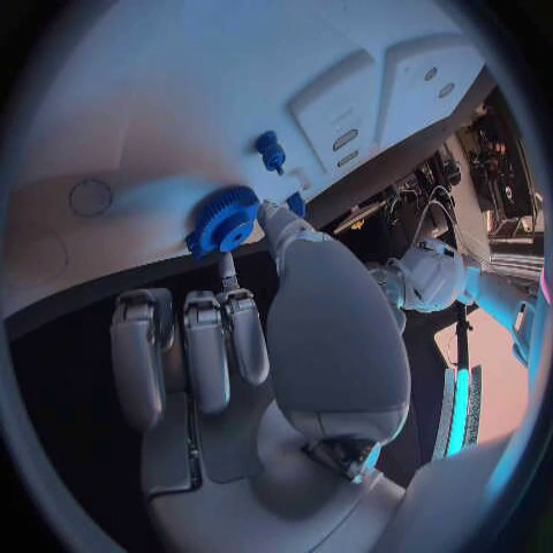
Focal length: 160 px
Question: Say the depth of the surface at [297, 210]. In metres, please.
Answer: 0.181 m from the camera.

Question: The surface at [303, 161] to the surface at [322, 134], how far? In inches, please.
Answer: I'd say 1.4 in.

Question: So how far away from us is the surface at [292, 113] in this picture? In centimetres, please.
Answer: Approximately 6.7 cm.

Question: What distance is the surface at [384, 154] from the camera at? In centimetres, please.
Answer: About 17.3 cm.

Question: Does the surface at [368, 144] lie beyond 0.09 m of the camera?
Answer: Yes.

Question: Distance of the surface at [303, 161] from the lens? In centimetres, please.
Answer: Roughly 12.2 cm from the viewpoint.

